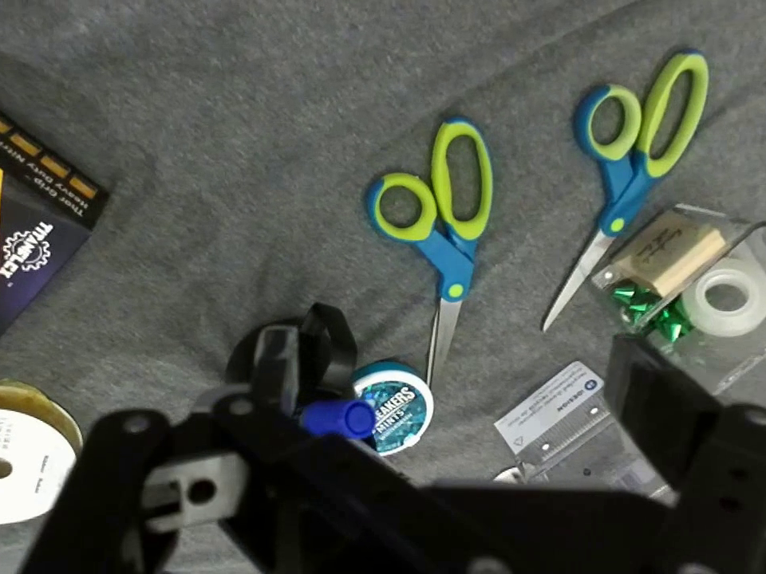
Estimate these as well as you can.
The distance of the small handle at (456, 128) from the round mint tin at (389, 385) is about 18.4 cm.
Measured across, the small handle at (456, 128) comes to 4.1 cm.
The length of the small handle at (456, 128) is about 7.8 cm.
